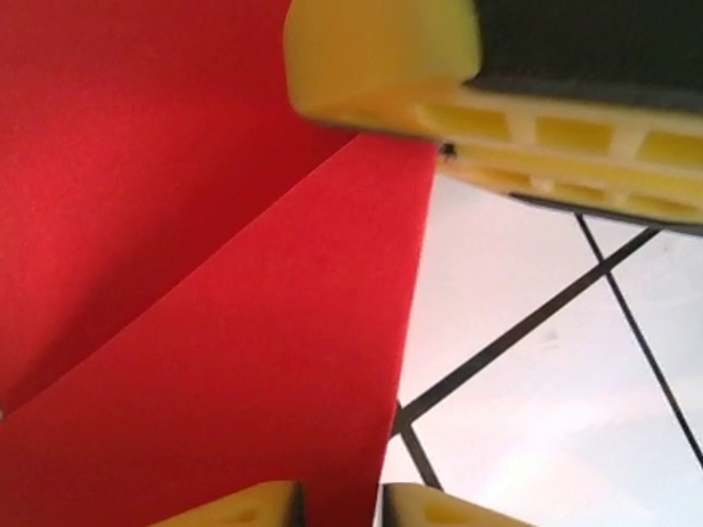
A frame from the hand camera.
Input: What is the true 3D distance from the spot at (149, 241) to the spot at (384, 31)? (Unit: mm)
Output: 68 millimeters.
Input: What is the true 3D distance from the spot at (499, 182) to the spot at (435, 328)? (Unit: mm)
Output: 57 millimeters.
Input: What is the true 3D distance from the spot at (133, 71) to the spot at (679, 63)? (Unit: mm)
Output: 104 millimeters.
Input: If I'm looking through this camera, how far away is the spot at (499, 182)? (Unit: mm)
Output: 106 millimeters.
